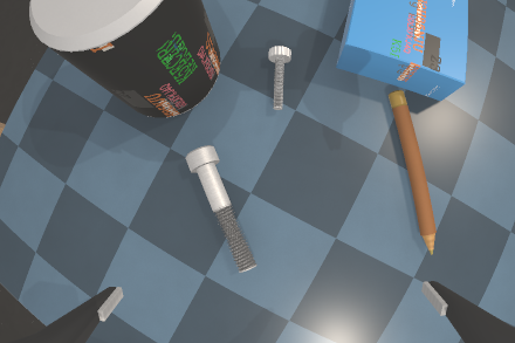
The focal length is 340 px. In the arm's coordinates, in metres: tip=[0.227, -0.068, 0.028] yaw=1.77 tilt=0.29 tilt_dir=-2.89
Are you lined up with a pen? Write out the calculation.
Pen: at (414, 167)
Where the gripper would land: (274, 257)
Gap right in the image ≈ 0.088 m
Gap up in the image ≈ 0.051 m
Image right, in the arm's axes = (cos(yaw), sin(yaw)) = (cos(1.77), sin(1.77)) = (-0.198, 0.980)
Image up, in the arm's axes = (-sin(yaw), cos(yaw)) = (-0.980, -0.198)
Move = gap right * image right + gap up * image up = 0.088 * (-0.198, 0.980) + 0.051 * (-0.980, -0.198) = (-0.067, 0.076) m
New position = tip + move = (0.227, -0.068) + (-0.067, 0.076) = (0.160, 0.008) m
Distance to move = sqrt((-0.067)^2 + 0.076^2) = 0.101 m
Lined up (within 0.02 m)? 0.101 >= 0.02, so no
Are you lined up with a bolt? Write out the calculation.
Bolt: at (220, 203)
Where the gripper would land: (274, 257)
Gap right in the image ≈ -0.030 m
Gap up in the image ≈ 0.034 m
Image right, in the arm's axes = (cos(yaw), sin(yaw)) = (cos(1.77), sin(1.77)) = (-0.198, 0.980)
Image up, in the arm's axes = (-sin(yaw), cos(yaw)) = (-0.980, -0.198)
Move = gap right * image right + gap up * image up = -0.030 * (-0.198, 0.980) + 0.034 * (-0.980, -0.198) = (-0.027, -0.036) m
New position = tip + move = (0.227, -0.068) + (-0.027, -0.036) = (0.200, -0.104) m
Distance to move = sqrt((-0.027)^2 + (-0.036)^2) = 0.045 m
Lined up (within 0.02 m)? 0.045 >= 0.02, so no
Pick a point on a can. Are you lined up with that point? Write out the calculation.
Can: at (129, 14)
Where the gripper would land: (274, 257)
Gap right in the image ≈ -0.048 m
Gap up in the image ≈ 0.099 m
Image right, in the arm's axes = (cos(yaw), sin(yaw)) = (cos(1.77), sin(1.77)) = (-0.198, 0.980)
Image up, in the arm's axes = (-sin(yaw), cos(yaw)) = (-0.980, -0.198)
Move = gap right * image right + gap up * image up = -0.048 * (-0.198, 0.980) + 0.099 * (-0.980, -0.198) = (-0.088, -0.067) m
New position = tip + move = (0.227, -0.068) + (-0.088, -0.067) = (0.139, -0.135) m
Distance to move = sqrt((-0.088)^2 + (-0.067)^2) = 0.111 m
Lined up (within 0.02 m)? 0.111 >= 0.02, so no
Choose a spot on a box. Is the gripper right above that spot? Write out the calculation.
Box: at (409, 2)
Where the gripper would land: (274, 257)
Gap right in the image ≈ 0.090 m
Gap up in the image ≈ 0.150 m
Image right, in the arm's axes = (cos(yaw), sin(yaw)) = (cos(1.77), sin(1.77)) = (-0.198, 0.980)
Image up, in the arm's axes = (-sin(yaw), cos(yaw)) = (-0.980, -0.198)
Move = gap right * image right + gap up * image up = 0.090 * (-0.198, 0.980) + 0.150 * (-0.980, -0.198) = (-0.165, 0.058) m
New position = tip + move = (0.227, -0.068) + (-0.165, 0.058) = (0.062, -0.010) m
Distance to move = sqrt((-0.165)^2 + 0.058^2) = 0.175 m
Lined up (within 0.02 m)? 0.175 >= 0.02, so no
